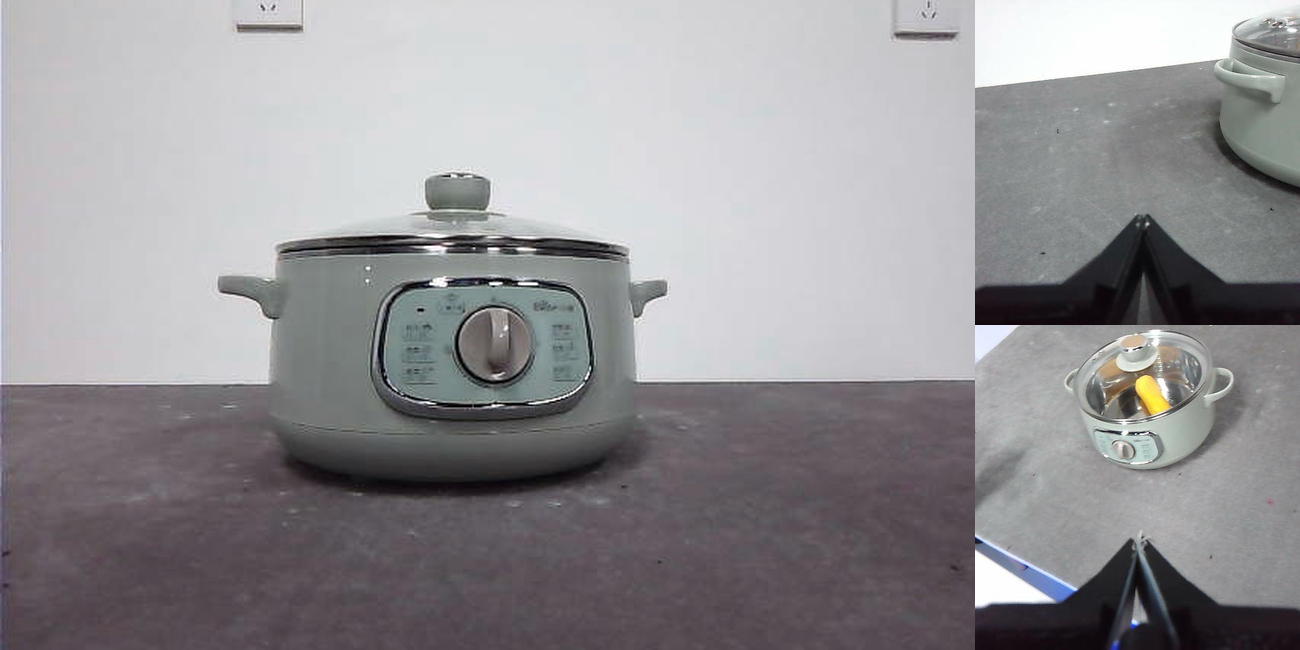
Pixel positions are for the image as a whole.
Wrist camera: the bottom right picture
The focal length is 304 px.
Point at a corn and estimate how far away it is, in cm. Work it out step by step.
Pixel: (1152, 395)
Opposite edges: (1141, 400), (1160, 389)
Apparent size = sqrt((1160 - 1141)**2 + (400 - 389)**2) = 22 px
Actual size ~ 4.2 cm
Depth = focal length * actual size / apparent size = 304 * 4.2 / 22 = 58.0 cm
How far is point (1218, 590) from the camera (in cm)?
42.5
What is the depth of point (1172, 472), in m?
0.553
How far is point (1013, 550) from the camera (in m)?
0.528
